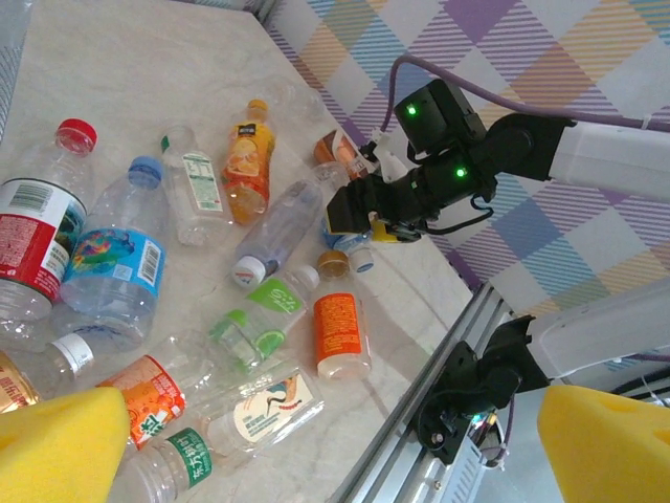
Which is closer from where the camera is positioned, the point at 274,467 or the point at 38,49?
the point at 274,467

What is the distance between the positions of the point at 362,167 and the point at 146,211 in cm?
34.9

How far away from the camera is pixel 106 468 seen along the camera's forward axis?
0.280 ft

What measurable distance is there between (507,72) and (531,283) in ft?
1.248

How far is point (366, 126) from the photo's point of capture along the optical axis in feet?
2.794

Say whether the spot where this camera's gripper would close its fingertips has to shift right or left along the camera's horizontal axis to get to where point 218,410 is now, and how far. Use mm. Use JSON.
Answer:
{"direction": "left", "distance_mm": 89}

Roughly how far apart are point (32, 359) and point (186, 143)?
279mm

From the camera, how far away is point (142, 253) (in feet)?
1.088

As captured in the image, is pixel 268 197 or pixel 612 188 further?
pixel 268 197

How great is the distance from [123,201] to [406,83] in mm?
589

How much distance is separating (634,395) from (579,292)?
0.646ft

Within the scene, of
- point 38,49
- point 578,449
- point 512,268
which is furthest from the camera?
point 512,268

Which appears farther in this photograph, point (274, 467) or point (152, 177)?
point (152, 177)

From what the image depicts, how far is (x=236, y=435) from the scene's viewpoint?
1.026ft

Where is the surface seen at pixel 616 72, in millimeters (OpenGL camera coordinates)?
(426, 267, -604)

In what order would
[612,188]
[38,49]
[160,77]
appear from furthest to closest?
[160,77]
[38,49]
[612,188]

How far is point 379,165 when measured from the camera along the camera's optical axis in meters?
0.527

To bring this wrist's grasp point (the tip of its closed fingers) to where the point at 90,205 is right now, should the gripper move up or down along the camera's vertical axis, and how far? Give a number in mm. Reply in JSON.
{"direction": "up", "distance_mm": 78}

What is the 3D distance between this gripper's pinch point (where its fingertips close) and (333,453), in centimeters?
36.6

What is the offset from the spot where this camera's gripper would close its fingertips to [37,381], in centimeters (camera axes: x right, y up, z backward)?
(-19.2, -4.9, -17.4)

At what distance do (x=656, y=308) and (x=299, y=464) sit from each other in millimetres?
367

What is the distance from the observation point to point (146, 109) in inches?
20.20

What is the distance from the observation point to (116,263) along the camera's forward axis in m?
0.314

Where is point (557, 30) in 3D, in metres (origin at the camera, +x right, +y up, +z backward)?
(0.351, 0.341, -0.625)

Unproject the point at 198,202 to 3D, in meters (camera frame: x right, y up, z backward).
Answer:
(-0.128, 0.049, -0.404)

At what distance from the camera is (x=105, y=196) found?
37.0 centimetres

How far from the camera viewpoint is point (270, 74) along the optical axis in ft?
2.425
